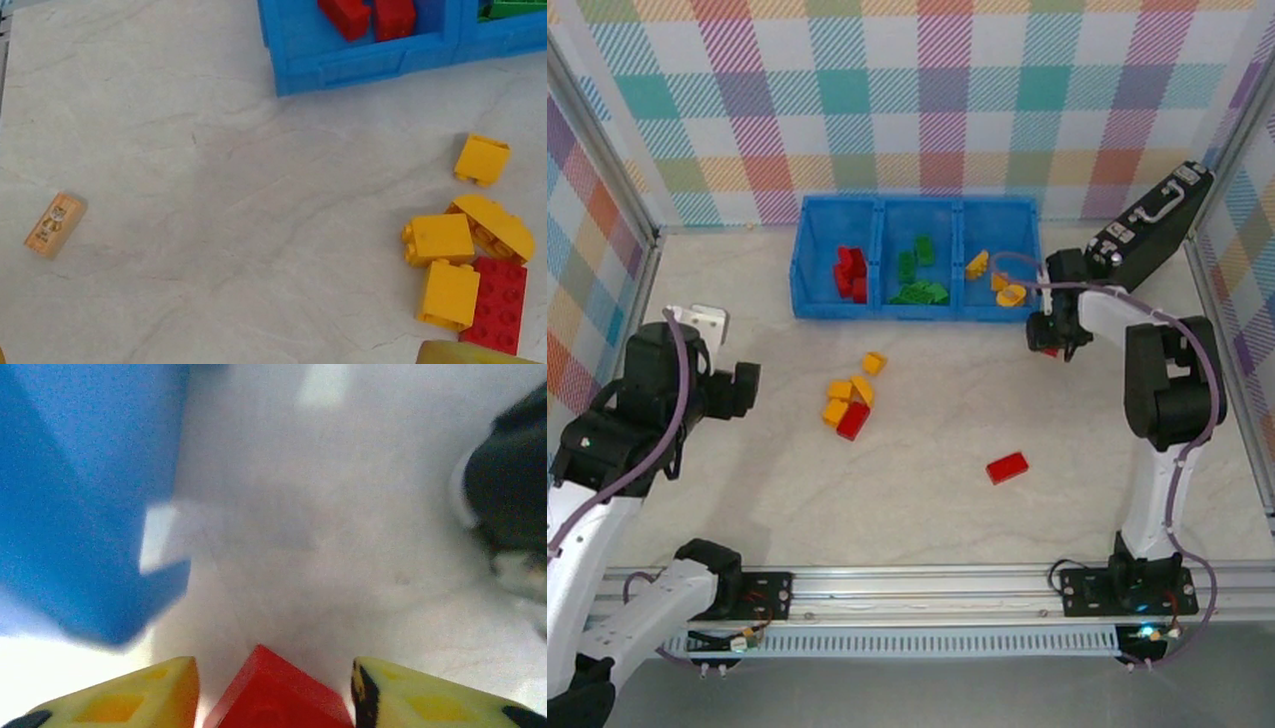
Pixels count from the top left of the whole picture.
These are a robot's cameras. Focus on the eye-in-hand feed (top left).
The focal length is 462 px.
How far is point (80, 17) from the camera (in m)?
0.569
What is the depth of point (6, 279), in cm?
43.4
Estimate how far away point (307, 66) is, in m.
0.394
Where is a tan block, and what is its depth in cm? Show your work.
Location: (55, 224)
Endpoints: (37, 253), (75, 196)
Size in the image = sqrt((75 - 37)^2 + (253 - 196)^2) = 69 px
Physical size: about 6.2 cm
Distance = focal length * physical size / size in the image = 462 * 6.2 / 69 = 41.5 cm
